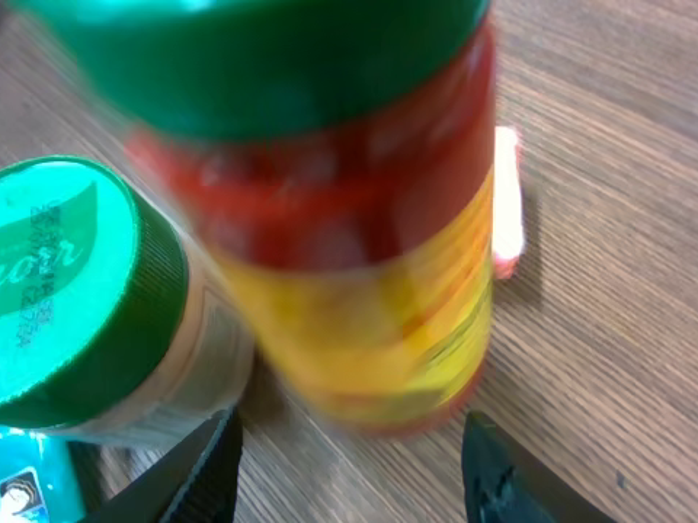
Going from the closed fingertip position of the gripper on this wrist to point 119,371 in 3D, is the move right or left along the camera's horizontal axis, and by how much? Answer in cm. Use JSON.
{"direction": "left", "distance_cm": 5.3}

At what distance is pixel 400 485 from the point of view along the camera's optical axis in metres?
0.152

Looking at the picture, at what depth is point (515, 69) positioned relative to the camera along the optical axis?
224 millimetres

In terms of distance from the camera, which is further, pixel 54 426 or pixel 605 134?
pixel 605 134

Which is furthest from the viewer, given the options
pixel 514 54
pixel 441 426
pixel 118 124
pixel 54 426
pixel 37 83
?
pixel 37 83

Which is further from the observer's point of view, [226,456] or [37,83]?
[37,83]

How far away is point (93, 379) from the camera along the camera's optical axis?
0.103 m

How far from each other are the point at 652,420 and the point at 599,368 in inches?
0.83

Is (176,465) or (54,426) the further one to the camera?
(54,426)

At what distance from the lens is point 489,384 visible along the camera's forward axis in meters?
0.162

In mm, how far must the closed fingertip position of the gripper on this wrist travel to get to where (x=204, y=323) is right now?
58

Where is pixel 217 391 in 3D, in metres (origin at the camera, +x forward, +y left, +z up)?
(0.148, 0.041, -0.041)

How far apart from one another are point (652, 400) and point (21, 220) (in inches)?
7.54

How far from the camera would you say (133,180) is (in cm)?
23.0

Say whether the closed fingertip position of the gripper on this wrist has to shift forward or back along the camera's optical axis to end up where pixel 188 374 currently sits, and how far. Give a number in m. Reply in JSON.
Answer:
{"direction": "forward", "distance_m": 0.034}

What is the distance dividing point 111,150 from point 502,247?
0.199 metres

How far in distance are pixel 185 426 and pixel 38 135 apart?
200 mm

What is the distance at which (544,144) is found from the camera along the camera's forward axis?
20.2cm

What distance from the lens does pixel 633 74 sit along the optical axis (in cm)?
21.2

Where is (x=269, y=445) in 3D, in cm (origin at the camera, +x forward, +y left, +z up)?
(16.4, 2.8, -6.4)

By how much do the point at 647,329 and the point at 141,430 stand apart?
166 millimetres

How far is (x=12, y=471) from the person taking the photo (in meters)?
0.156

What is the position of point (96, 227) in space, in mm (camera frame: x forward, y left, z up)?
(110, 59, 8)

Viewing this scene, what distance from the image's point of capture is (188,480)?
66 millimetres

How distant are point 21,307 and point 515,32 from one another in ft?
0.785

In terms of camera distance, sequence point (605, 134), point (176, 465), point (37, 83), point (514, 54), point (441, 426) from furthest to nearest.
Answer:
point (37, 83), point (514, 54), point (605, 134), point (441, 426), point (176, 465)

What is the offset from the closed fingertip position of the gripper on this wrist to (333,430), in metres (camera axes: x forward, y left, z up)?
(0.068, 0.006, -0.024)
